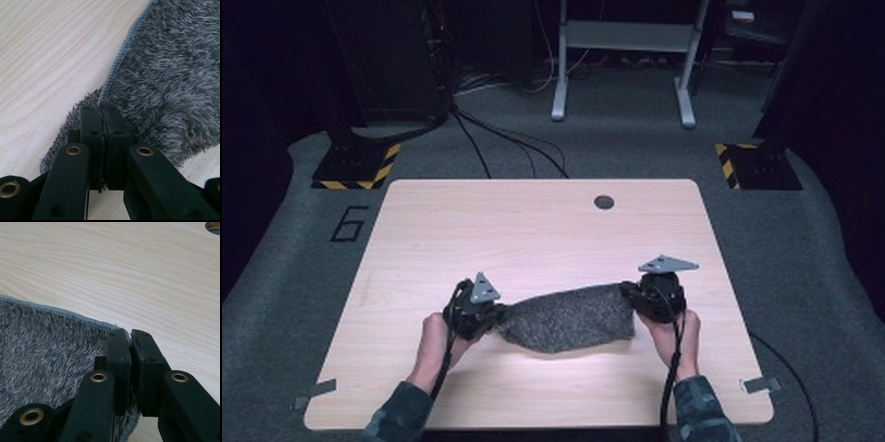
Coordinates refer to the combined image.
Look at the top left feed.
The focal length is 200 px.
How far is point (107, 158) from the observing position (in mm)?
82

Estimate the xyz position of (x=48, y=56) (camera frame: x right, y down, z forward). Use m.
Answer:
(-0.057, -0.051, 0.180)

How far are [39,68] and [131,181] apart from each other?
137mm

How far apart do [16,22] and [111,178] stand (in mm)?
195

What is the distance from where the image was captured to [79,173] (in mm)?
61

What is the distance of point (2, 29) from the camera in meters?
0.193

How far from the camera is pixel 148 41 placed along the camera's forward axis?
0.553ft

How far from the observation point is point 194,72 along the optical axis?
0.165m

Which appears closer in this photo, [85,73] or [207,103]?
[207,103]

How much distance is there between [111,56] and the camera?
0.599 feet

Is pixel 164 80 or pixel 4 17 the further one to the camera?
pixel 4 17

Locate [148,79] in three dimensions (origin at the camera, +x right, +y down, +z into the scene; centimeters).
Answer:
(2.8, -2.3, 15.5)

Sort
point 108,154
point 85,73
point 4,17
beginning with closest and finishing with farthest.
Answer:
1. point 108,154
2. point 85,73
3. point 4,17

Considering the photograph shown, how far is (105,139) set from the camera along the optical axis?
3.33 inches

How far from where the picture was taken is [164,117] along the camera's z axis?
13.3cm

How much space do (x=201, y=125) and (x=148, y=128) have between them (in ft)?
0.100
